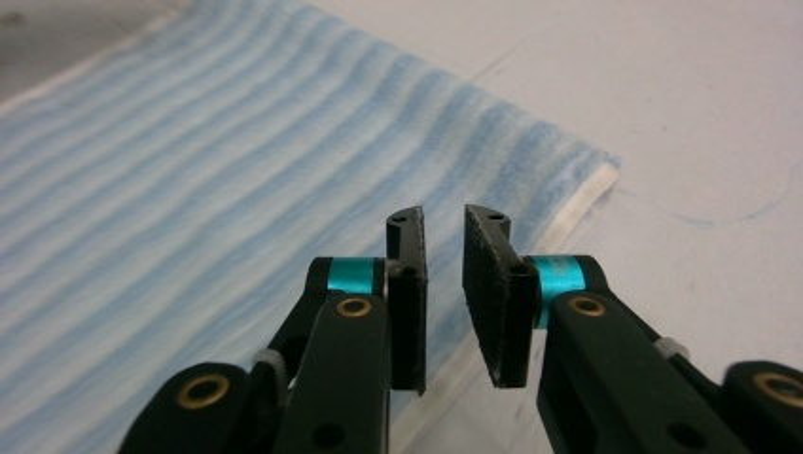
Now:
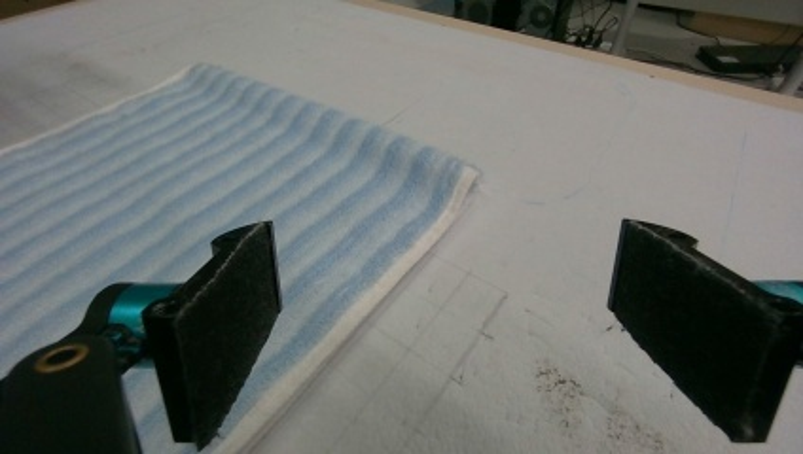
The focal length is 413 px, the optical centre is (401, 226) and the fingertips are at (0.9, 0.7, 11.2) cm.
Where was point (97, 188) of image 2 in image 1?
[115, 159]
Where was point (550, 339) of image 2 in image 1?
out of view
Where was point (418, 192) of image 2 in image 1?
[522, 183]
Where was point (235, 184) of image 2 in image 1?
[278, 165]
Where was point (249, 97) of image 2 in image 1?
[298, 26]
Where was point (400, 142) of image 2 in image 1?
[504, 110]
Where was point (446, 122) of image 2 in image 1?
[568, 75]
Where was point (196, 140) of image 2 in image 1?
[231, 95]
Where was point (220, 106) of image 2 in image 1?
[262, 41]
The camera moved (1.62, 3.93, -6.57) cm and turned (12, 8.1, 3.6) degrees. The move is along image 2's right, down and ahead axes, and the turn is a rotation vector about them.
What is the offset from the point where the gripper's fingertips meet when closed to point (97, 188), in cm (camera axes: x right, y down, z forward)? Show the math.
Same point in image 1: (115, 159)
Lens distortion: small
With the camera's turn undone = (115, 159) rotated by (-12, -8.1, -3.6) degrees = (20, 265)
Parallax in x = 20 - 97 = -77 px
Pixels from centre = 20 - 401 = -381 px
Depth = (focal length * move right - pixels from centre * move ahead) / parallax = (413 * 1.62 - (-381) * (-6.57)) / (-77) = (669.06 - 2503.17) / (-77) = -1834.11 / (-77) = 23.8 cm
Right of the camera: about -17.7 cm
Down from the camera: about -2.2 cm
From the fingertips = (right, down, depth) - fingertips = (-17.7, -2.2, 23.8) - (0.9, 0.7, 11.2) = (-18.6, -2.9, 12.6) cm
Between the fingers? no
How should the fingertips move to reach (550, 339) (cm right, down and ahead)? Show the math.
Same point in image 1: out of view, so can't triangulate
Depth: about 16.8 cm
Right of the camera = (x - centre x) * depth / focal length = (550 - 401) * 16.8 / 413 = 6.1 cm
Down from the camera = (y - centre y) * depth / focal length = (339 - 226) * 16.8 / 413 = 4.6 cm
From the fingertips = (right, down, depth) - fingertips = (6.1, 4.6, 16.8) - (0.9, 0.7, 11.2) = (5.2, 3.9, 5.6) cm
Between the fingers? no
